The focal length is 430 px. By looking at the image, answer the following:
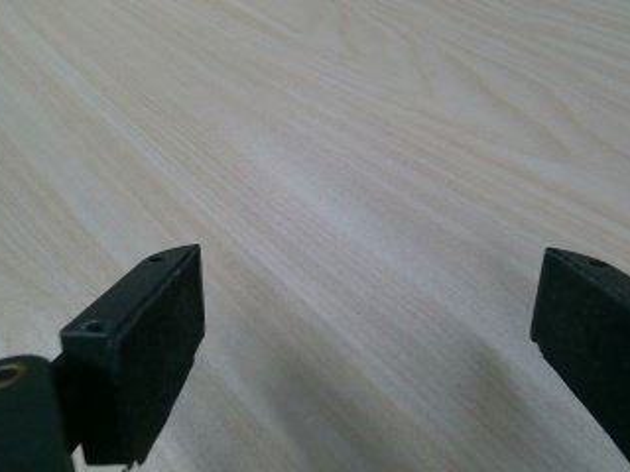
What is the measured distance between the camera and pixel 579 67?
0.17 metres

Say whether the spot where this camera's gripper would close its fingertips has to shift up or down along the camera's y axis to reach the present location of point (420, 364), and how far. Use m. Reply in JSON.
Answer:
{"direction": "down", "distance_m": 0.029}

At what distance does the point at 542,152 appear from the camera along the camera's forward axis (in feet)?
0.48

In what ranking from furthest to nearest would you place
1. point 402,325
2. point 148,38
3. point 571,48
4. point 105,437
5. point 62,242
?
point 148,38, point 571,48, point 62,242, point 402,325, point 105,437

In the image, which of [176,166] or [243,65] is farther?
[243,65]

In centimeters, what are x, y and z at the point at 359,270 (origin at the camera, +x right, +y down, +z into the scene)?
(1.4, 1.1, 13.3)

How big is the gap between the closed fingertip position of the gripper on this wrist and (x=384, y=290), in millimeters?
21

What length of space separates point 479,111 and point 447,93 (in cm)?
1.5

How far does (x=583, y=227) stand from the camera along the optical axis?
0.433 ft

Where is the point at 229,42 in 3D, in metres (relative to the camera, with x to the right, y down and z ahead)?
(-0.039, -0.089, 0.196)

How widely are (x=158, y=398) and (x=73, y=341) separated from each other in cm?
2.0

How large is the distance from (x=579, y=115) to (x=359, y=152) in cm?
8.3

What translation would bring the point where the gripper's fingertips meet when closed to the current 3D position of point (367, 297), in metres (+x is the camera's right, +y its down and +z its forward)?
(0.004, 0.012, 0.016)

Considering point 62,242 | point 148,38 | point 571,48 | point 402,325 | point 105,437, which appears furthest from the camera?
point 148,38

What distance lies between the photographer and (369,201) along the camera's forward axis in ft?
0.48

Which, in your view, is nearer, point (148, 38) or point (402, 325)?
point (402, 325)

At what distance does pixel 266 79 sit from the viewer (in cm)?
18.1

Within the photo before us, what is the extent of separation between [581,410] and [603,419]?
42 millimetres

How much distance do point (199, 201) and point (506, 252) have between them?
10.4cm

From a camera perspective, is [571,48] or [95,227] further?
[571,48]

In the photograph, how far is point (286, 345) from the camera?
123 mm

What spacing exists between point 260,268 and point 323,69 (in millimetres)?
94

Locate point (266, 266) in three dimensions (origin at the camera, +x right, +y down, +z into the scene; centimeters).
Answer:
(-1.5, 1.0, 13.7)

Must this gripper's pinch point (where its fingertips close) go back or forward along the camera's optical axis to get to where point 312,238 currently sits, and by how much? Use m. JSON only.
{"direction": "forward", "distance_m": 0.028}

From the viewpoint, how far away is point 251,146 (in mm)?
163

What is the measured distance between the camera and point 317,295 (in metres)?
0.13

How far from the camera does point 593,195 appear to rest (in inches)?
5.40
